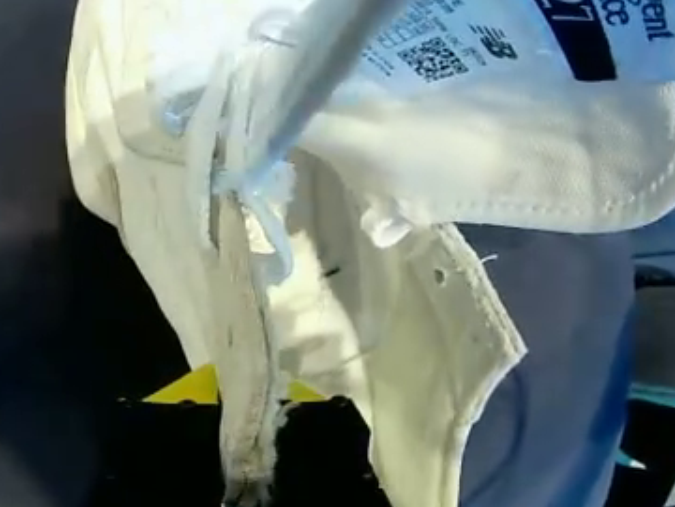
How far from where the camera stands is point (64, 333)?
0.135m

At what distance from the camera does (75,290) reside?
5.42 inches

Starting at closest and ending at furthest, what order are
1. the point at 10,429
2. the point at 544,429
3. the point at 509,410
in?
the point at 10,429 → the point at 509,410 → the point at 544,429

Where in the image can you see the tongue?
[525, 106]

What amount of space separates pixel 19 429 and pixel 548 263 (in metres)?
0.331

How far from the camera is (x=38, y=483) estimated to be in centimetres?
12.3

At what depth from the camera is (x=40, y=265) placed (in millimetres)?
131

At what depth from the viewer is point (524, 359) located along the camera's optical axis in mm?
250

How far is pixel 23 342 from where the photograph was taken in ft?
0.413

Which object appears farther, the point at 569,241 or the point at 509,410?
the point at 569,241

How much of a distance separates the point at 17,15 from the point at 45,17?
1.7 cm

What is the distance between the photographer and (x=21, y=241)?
0.416ft

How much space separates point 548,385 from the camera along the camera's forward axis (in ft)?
0.872

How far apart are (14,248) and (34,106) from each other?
0.066 metres

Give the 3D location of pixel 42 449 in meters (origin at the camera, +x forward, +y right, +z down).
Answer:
(0.126, -0.123, 0.095)

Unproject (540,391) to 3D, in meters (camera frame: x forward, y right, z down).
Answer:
(0.261, 0.159, 0.105)

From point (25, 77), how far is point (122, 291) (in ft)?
0.366
